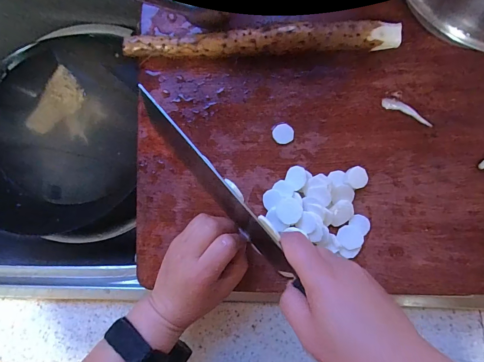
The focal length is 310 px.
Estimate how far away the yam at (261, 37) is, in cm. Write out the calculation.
Edge pixels: (122, 44), (401, 35)
Physical size ~ 30.2 cm
Size in pixels = sqrt((401 - 122)**2 + (44 - 35)**2) = 279 px
Depth = focal length * physical size / size in pixels = 310 * 30.2 / 279 = 33.6 cm
